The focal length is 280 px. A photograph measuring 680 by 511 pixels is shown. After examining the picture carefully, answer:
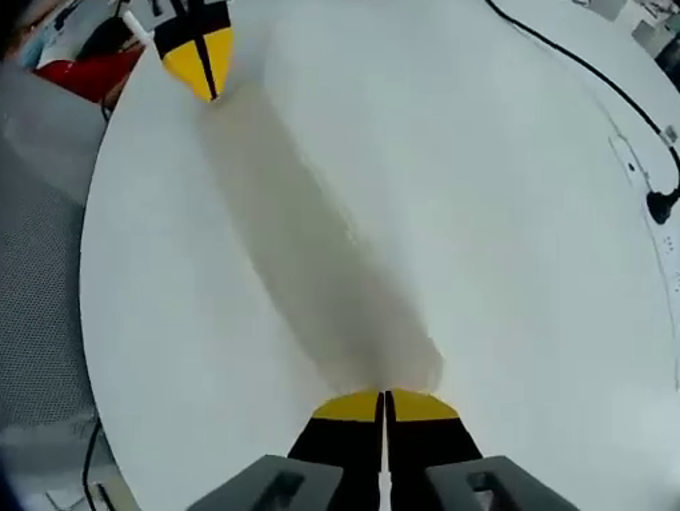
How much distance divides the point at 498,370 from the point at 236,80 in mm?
329

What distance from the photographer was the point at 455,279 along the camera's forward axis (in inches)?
6.31

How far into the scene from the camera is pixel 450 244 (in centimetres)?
16.6

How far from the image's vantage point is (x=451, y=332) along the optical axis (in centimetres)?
15.3

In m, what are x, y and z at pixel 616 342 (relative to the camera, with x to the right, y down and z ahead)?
(0.211, 0.067, 0.130)

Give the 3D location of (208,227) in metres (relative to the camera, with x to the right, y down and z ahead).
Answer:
(-0.095, -0.020, 0.188)

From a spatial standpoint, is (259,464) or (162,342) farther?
(162,342)

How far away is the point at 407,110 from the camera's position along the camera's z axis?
0.196 metres

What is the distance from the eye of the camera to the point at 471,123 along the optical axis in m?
0.189

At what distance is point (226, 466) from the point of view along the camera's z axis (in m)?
0.144

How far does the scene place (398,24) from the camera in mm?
235

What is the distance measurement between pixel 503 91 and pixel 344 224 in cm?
19.8

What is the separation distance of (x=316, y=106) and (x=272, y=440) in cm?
24.5

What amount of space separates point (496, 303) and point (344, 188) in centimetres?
12.3

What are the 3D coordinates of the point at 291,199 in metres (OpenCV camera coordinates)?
(-0.033, -0.037, 0.185)

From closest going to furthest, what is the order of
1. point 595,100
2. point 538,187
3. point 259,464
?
1. point 259,464
2. point 538,187
3. point 595,100

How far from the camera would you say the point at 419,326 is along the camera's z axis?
0.156 meters

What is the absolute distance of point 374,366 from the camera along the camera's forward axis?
0.502 ft

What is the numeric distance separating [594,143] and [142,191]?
1.417 ft

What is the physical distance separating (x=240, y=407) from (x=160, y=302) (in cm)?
9.6

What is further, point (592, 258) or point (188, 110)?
point (188, 110)

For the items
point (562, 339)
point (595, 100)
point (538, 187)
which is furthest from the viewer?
point (595, 100)
